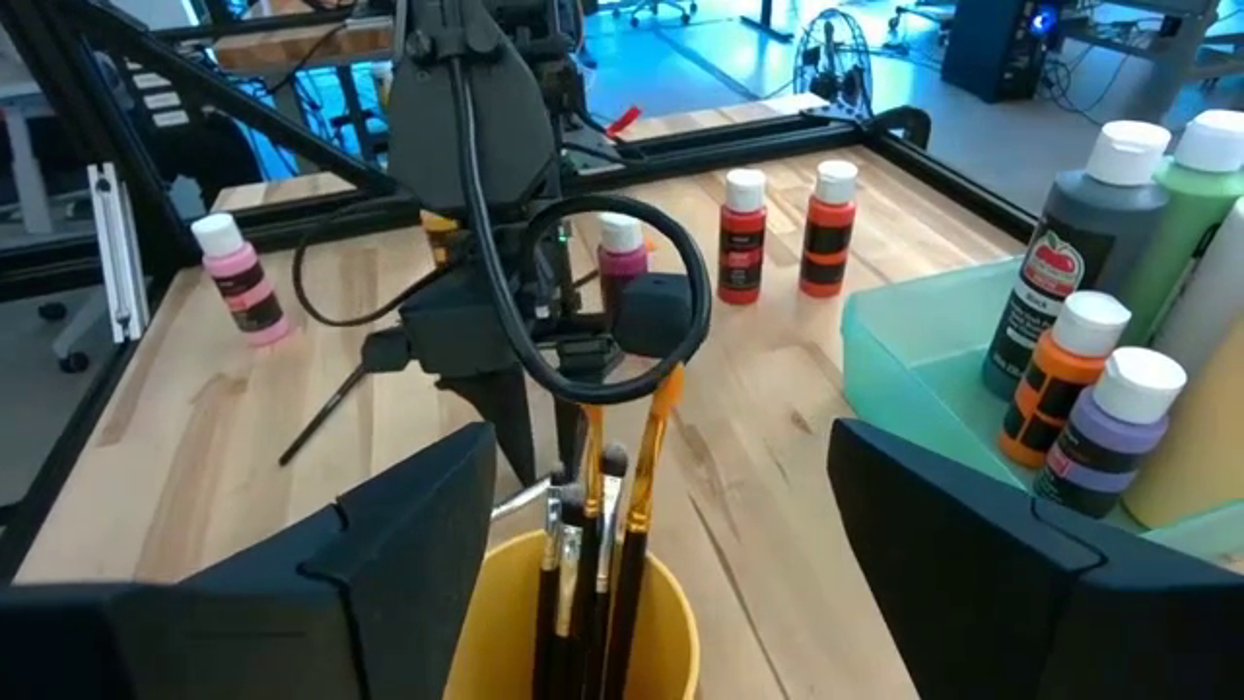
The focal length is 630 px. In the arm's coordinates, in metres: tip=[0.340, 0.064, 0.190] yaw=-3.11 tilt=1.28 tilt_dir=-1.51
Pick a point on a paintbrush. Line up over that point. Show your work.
Paintbrush: at (624, 632)
Spot straight below the gripper: below the image
Error right in the image: about -0.022 m
Error up in the image: about 0.026 m
Image right, in the arm's axes = (cos(yaw), sin(yaw)) = (cos(-3.11), sin(-3.11)) = (-1.000, -0.032)
Image up, in the arm's axes = (-sin(yaw), cos(yaw)) = (0.032, -1.000)
Move = error right * image right + error up * image up = -0.022 * (-1.000, -0.032) + 0.026 * (0.032, -1.000) = (0.023, -0.025) m
Target = tip + move = (0.340, 0.064) + (0.023, -0.025) = (0.363, 0.039) m
Distance to move = sqrt(0.023^2 + (-0.025)^2) = 0.034 m
Lined up before moving (within 0.02 m)? 0.034 >= 0.02, so no
